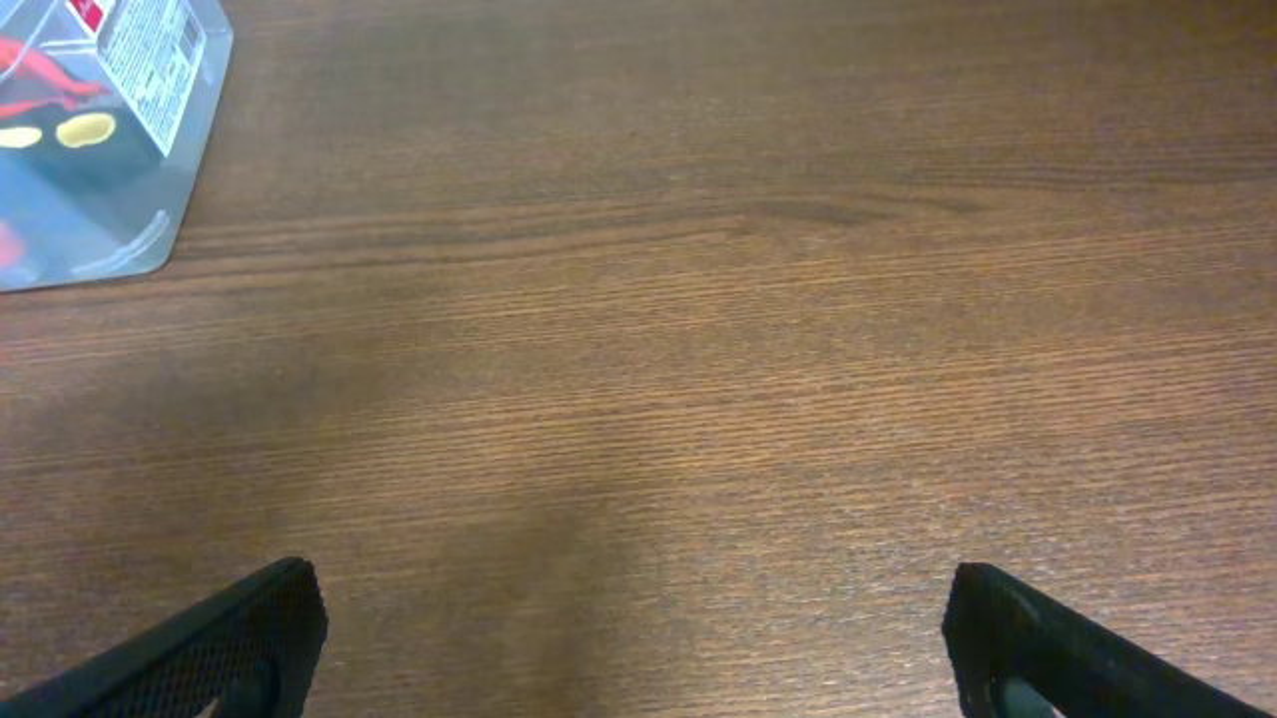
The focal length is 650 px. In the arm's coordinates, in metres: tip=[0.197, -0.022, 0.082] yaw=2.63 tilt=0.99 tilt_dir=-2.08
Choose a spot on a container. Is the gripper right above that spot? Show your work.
Container: pixel (112, 62)
Going straight down, the gripper lands at: (638, 672)
Gap right in the picture ~ -0.180 m
Gap up in the picture ~ 0.181 m
Picture right, in the arm's axes = (cos(yaw), sin(yaw)) = (cos(2.63), sin(2.63)) = (-0.872, 0.490)
Picture up, in the arm's axes = (-sin(yaw), cos(yaw)) = (-0.490, -0.872)
Move = gap right * picture right + gap up * picture up = -0.180 * (-0.872, 0.490) + 0.181 * (-0.490, -0.872) = (0.068, -0.246) m
New position = tip + move = (0.197, -0.022) + (0.068, -0.246) = (0.265, -0.268) m
Distance to move = sqrt(0.068**2 + (-0.246)**2) = 0.255 m
Lined up (within 0.02 m)? 0.255 >= 0.02, so no
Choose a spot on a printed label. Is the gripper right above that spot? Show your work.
Printed label: pixel (152, 38)
Going straight down, the gripper lands at: (638, 672)
Gap right in the picture ~ -0.188 m
Gap up in the picture ~ 0.216 m
Picture right, in the arm's axes = (cos(yaw), sin(yaw)) = (cos(2.63), sin(2.63)) = (-0.872, 0.490)
Picture up, in the arm's axes = (-sin(yaw), cos(yaw)) = (-0.490, -0.872)
Move = gap right * picture right + gap up * picture up = -0.188 * (-0.872, 0.490) + 0.216 * (-0.490, -0.872) = (0.058, -0.280) m
New position = tip + move = (0.197, -0.022) + (0.058, -0.280) = (0.255, -0.302) m
Distance to move = sqrt(0.058**2 + (-0.280)**2) = 0.286 m
Lined up (within 0.02 m)? 0.286 >= 0.02, so no
